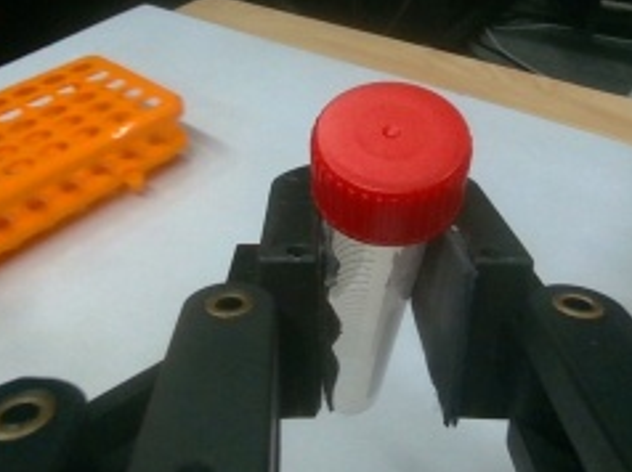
Can I get the width of the cap at pixel (389,141) in mm? 21
What's the distance from my viewpoint to the cap at pixel (389,141) in mm? 77
